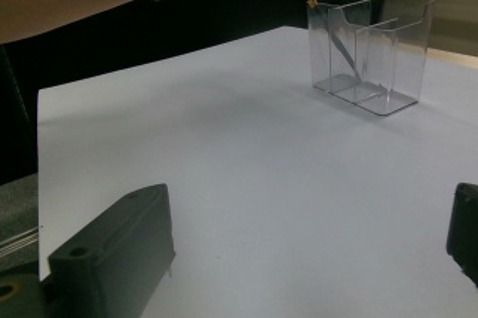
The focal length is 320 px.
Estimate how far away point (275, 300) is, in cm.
17.9
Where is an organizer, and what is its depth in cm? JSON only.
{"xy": [368, 55], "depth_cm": 31.0}
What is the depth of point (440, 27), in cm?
141.5
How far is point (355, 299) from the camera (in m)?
0.17
